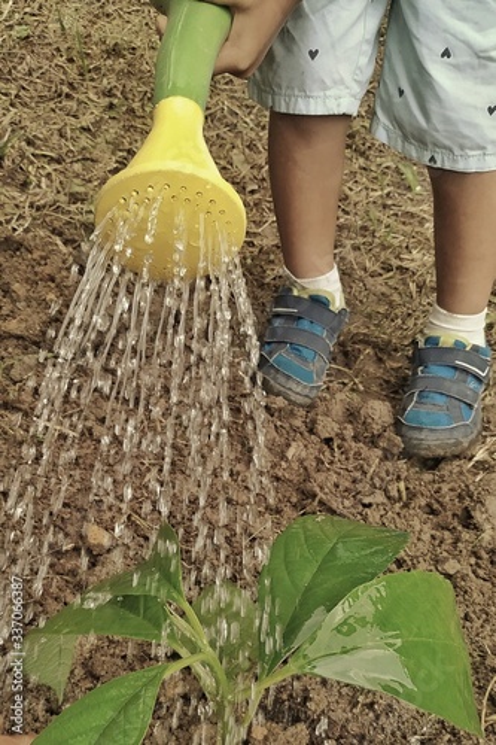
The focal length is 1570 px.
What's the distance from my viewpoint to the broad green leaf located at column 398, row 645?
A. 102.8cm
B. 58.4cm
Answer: A.
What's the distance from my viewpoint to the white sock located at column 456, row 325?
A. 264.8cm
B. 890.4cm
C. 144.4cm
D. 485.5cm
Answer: C.
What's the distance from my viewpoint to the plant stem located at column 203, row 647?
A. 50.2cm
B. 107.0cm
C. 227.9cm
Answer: B.
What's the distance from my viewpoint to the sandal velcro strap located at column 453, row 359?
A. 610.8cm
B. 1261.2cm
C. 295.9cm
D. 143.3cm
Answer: D.
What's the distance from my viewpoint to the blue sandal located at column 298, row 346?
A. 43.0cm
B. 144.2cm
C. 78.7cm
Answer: B.
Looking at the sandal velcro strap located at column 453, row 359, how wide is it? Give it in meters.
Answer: 0.018m.
